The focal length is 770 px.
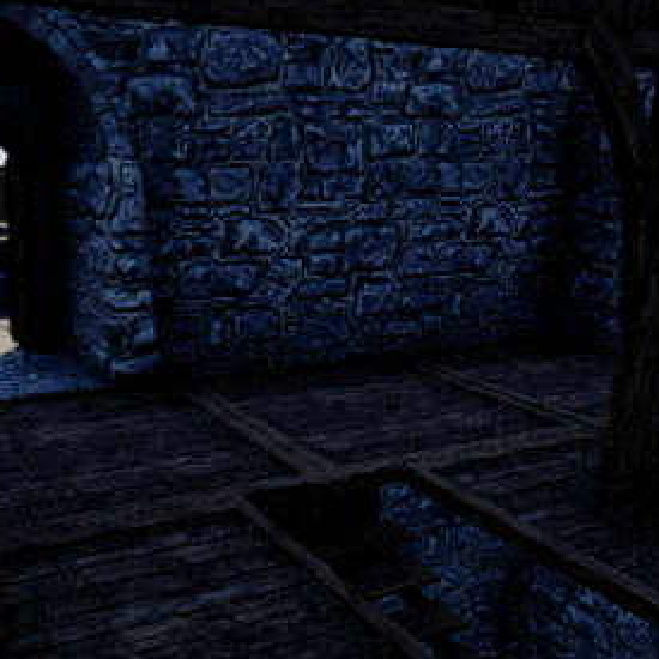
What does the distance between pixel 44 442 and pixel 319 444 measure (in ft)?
7.92

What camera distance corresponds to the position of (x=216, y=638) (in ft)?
12.9

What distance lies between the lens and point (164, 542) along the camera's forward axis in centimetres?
483

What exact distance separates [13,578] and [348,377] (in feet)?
17.3

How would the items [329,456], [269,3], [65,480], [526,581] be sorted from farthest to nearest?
[526,581] > [329,456] > [65,480] > [269,3]

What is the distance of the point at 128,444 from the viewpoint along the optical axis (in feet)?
21.0

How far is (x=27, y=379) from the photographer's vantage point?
7.85 metres

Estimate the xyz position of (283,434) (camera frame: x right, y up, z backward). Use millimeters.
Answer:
(-445, -955, -6886)

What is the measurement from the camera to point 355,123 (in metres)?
9.00

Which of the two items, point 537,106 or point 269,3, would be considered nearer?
point 269,3

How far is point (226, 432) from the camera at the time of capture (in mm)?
6911

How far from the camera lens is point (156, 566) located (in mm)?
4538

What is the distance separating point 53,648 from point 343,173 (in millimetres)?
6544

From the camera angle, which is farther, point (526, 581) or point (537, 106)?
point (526, 581)

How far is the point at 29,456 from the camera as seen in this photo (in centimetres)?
597

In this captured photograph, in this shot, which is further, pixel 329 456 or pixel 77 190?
pixel 77 190

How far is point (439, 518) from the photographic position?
11242 millimetres

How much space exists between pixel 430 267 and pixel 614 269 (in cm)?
249

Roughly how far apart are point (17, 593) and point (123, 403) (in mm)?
3476

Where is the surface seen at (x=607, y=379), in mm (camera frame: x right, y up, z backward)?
(3118, -609, -9634)

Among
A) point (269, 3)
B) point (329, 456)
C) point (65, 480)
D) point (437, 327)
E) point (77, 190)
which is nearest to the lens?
point (269, 3)

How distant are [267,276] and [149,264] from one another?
5.04ft

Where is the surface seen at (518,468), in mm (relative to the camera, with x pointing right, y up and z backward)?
(1497, -1161, -6680)
